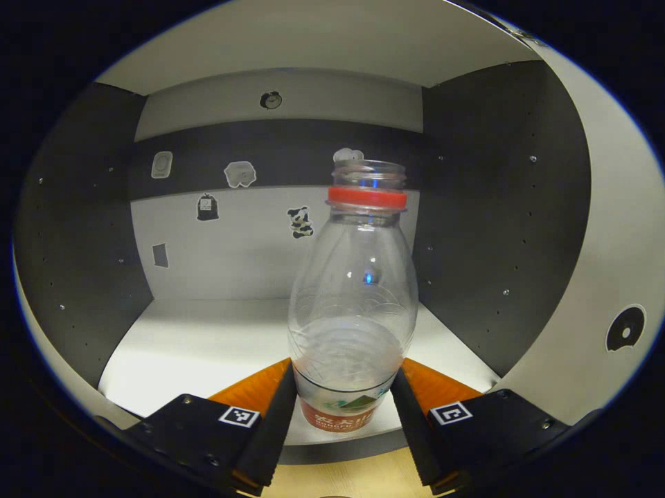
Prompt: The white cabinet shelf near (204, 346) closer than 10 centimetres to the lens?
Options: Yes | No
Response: No

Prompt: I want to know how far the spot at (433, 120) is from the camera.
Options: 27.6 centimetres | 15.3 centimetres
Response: 27.6 centimetres

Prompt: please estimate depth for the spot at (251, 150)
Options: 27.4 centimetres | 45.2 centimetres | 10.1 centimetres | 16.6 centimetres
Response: 27.4 centimetres

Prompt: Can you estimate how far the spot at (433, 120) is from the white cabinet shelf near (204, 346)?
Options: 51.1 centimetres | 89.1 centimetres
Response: 51.1 centimetres

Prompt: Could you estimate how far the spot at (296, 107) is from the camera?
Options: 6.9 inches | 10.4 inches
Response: 10.4 inches

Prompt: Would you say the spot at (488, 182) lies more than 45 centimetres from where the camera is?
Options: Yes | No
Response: No

